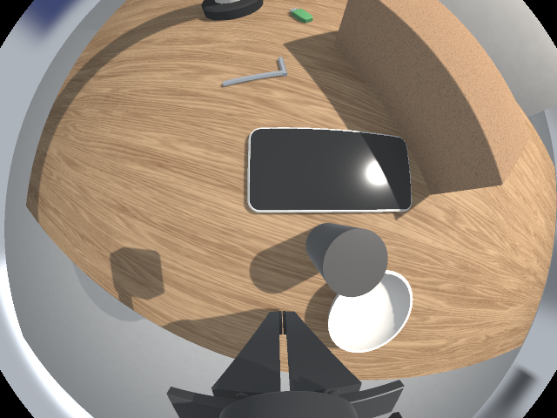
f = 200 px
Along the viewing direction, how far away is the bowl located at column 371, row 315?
17 cm from the camera.
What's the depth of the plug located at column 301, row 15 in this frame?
Approximately 17 cm.
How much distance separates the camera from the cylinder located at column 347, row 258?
Roughly 10 cm from the viewpoint.
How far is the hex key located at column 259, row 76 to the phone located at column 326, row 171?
Around 12 cm, point to point.
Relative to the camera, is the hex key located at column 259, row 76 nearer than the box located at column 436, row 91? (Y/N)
N.
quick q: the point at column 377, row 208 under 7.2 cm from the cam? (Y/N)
N.
